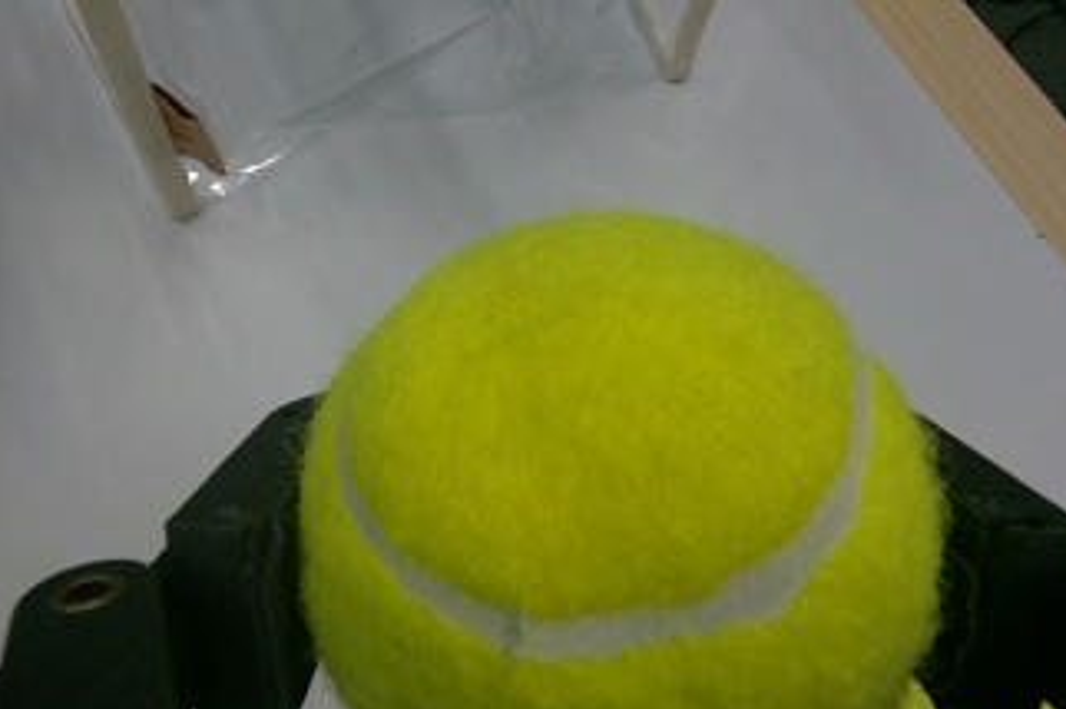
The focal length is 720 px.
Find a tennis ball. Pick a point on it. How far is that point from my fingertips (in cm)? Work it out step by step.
Where the fingertips would meet: pixel (585, 438), depth ≈ 11.2 cm
Tennis ball: pixel (620, 485), depth ≈ 6.1 cm
Forward = object depth - fingertip depth = 6.1 - 11.2 = -5.1 cm
Right of the fingertips ≈ -0.1 cm
Down from the fingertips ≈ 0.1 cm
Distance = sqrt(forward^2 + right^2 + down^2) = sqrt((-5.1)^2 + (-0.1)^2 + 0.1^2) = 5.1 cm
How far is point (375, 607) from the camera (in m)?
0.064
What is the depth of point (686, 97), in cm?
32.1
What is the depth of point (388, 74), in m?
0.301
